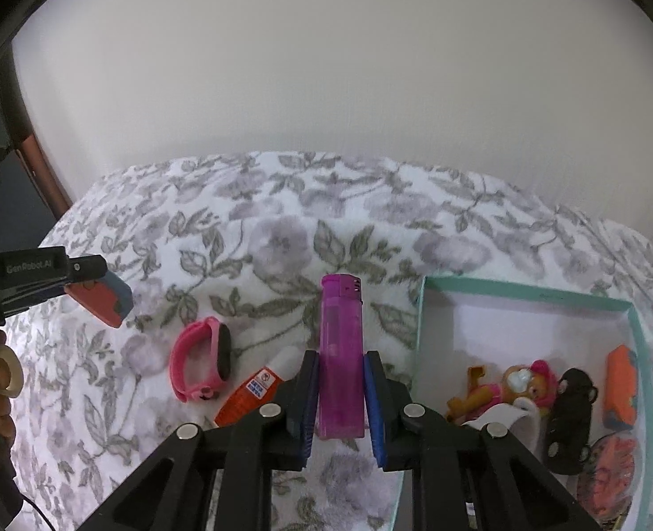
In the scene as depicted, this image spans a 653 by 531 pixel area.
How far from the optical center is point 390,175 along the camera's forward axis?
0.32 metres

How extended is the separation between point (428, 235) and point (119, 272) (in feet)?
1.16

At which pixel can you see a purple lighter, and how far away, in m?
[340,351], 0.117 m

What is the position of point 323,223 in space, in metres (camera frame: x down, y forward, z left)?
(-0.040, 0.255, 0.003)

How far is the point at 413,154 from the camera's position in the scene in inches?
13.06

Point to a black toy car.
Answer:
[571, 412]

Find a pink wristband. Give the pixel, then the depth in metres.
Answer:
(202, 360), 0.188 metres

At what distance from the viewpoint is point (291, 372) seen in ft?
0.54

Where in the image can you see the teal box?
[511, 286]

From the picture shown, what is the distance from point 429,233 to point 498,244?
7.2 centimetres

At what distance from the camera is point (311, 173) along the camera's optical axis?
33.6cm

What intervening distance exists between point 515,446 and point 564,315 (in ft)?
0.62

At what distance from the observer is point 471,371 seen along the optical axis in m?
0.14

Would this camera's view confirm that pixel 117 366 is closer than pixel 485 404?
No

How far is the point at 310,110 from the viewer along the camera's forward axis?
0.35m

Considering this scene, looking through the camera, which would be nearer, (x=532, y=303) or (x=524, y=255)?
(x=532, y=303)

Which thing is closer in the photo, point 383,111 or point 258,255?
point 258,255

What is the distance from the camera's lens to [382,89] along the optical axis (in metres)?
0.29

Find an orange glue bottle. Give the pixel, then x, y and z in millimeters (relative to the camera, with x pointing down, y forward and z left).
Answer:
(256, 392), at (77, 152, 44)

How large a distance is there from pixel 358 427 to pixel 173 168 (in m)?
0.52

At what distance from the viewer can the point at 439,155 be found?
31.8 centimetres

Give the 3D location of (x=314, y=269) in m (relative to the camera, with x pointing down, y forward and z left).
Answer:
(0.003, 0.232, 0.010)
